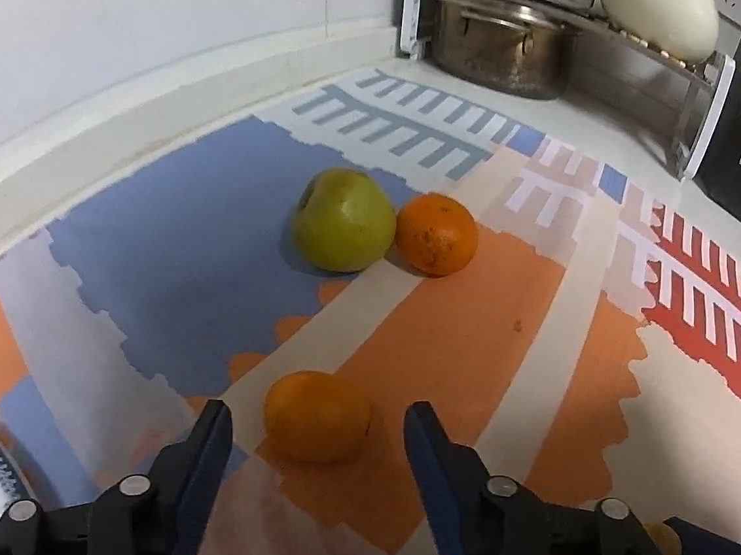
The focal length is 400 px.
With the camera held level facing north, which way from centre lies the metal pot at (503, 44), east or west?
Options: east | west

east

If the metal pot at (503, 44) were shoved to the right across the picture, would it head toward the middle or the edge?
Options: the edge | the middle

the edge

